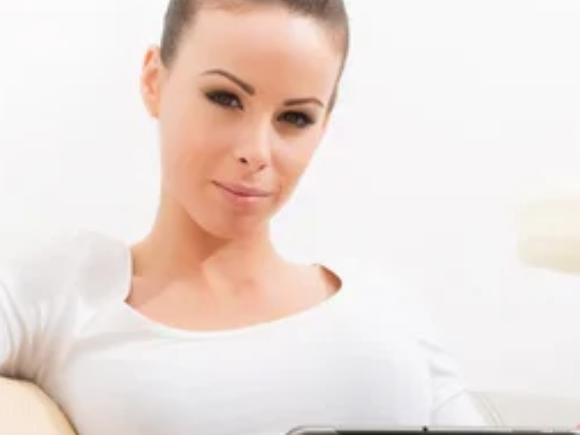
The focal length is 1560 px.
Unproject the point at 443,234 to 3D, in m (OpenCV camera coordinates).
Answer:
(0.20, 0.02, 2.01)

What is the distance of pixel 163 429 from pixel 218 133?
0.97 feet

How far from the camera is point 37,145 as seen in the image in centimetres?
178

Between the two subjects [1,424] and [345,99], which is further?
[345,99]

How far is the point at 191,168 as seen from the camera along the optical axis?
5.00 feet

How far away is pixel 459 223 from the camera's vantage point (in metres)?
2.02

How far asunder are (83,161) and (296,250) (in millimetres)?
287

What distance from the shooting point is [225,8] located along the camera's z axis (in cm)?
153

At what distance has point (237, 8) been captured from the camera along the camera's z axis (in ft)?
5.02

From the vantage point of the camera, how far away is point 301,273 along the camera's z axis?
161 cm

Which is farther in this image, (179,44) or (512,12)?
(512,12)

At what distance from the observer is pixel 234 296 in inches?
60.5

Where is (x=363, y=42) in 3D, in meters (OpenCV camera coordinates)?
(0.09, -0.22, 1.99)

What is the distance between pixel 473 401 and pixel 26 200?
0.55m

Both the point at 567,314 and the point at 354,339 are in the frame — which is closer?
the point at 354,339

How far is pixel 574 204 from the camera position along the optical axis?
721mm

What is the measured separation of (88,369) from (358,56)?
0.70 metres

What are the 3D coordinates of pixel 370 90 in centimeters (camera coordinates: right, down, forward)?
(10, -16, 199)

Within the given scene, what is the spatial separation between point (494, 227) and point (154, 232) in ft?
1.96

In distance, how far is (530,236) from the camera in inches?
28.4

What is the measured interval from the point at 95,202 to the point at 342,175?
330 mm
